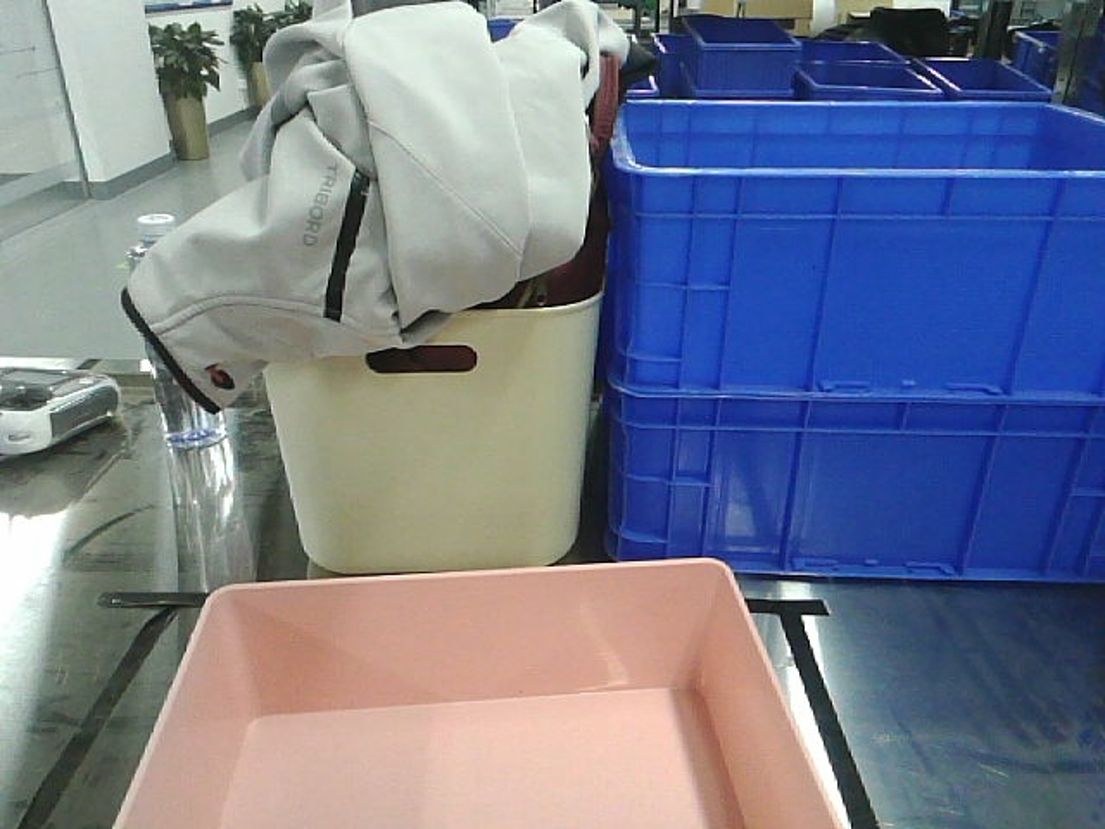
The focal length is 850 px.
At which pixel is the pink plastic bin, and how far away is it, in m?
(648, 688), 0.574 m
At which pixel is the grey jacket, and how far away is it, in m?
(403, 168), 0.459 m
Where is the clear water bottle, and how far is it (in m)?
(192, 423), 0.867 m
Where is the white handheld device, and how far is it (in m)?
(42, 408), 0.829 m
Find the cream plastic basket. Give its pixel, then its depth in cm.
(463, 444), 62.6 cm
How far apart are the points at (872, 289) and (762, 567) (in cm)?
23.6
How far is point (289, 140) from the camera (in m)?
0.491
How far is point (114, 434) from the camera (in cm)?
90.2
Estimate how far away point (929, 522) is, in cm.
66.7
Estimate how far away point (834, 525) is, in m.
0.673
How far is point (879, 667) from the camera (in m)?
0.603
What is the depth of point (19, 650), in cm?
61.3
